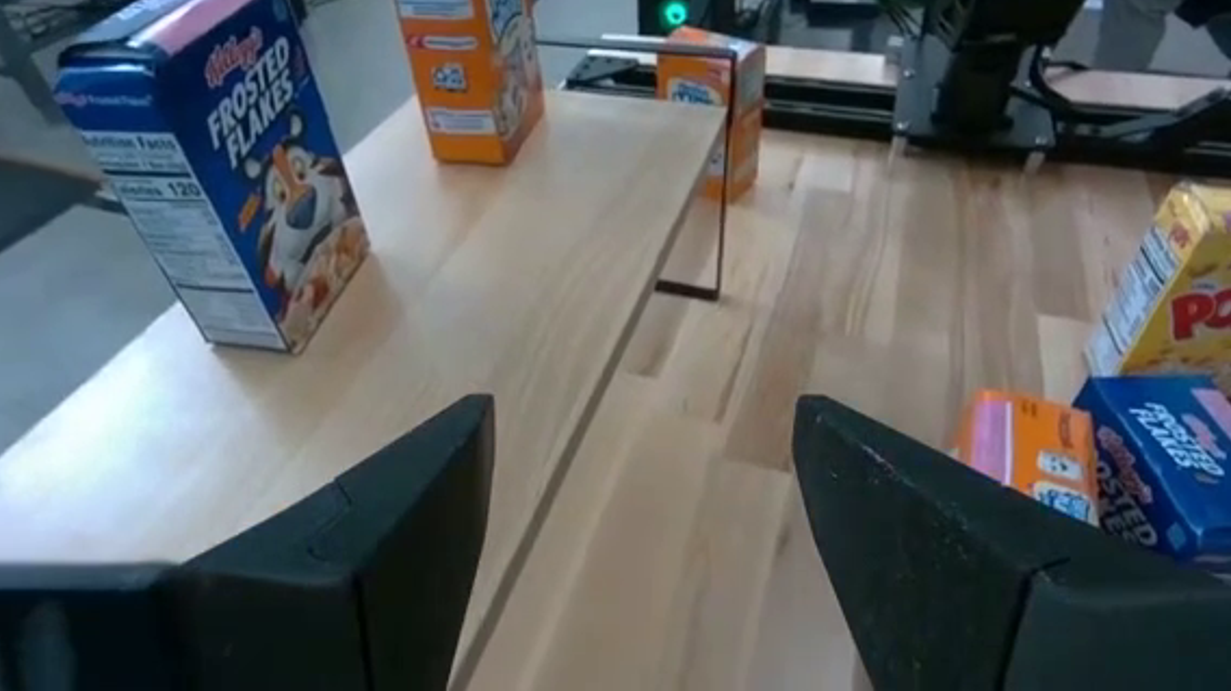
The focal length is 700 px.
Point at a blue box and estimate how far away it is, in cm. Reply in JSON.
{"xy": [187, 96], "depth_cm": 21.1}
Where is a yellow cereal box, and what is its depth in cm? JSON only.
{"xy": [1188, 323], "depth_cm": 36.2}
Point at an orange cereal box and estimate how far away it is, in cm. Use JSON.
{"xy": [1026, 442], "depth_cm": 24.7}
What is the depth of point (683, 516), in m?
0.377
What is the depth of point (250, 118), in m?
0.238
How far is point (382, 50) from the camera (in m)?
3.037
